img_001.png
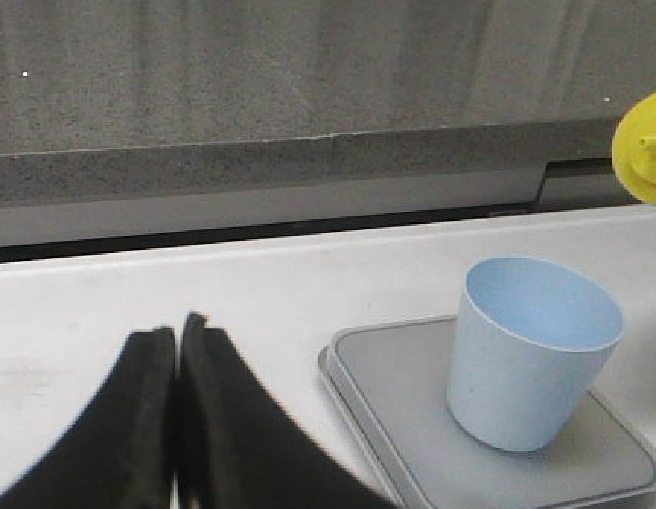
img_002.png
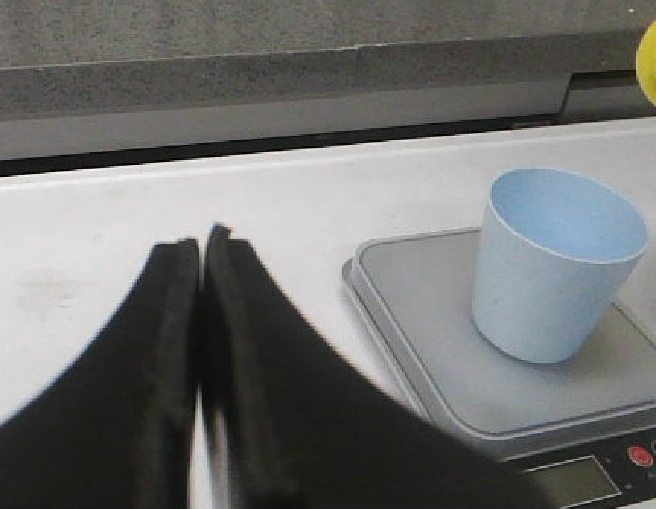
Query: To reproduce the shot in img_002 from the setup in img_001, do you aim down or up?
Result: down
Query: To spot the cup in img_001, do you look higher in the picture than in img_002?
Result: no
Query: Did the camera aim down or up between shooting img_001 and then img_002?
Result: down
